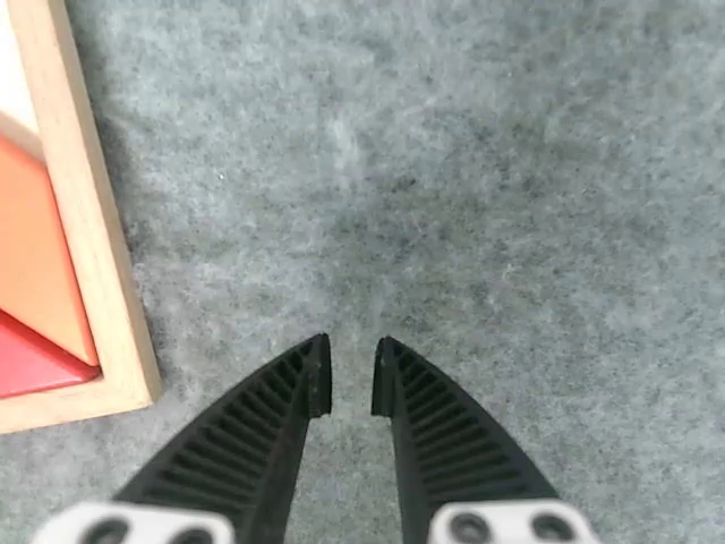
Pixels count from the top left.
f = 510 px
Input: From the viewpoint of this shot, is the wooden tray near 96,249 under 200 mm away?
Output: yes
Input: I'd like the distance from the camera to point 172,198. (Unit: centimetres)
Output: Roughly 13.3 cm from the viewpoint.
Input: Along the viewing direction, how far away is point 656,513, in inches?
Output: Maybe 5.9 in.
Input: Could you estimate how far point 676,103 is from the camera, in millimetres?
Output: Approximately 133 mm.
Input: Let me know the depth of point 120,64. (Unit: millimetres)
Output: Roughly 128 mm.
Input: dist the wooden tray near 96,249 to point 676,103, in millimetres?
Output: They're about 151 mm apart.
